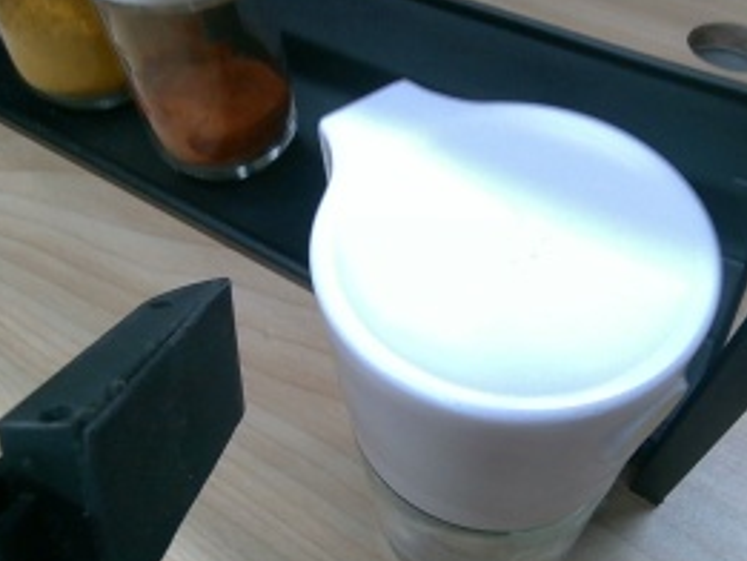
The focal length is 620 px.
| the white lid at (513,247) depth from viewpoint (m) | 0.089 |
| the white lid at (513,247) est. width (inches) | 2.0 |
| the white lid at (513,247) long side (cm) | 7.2 |
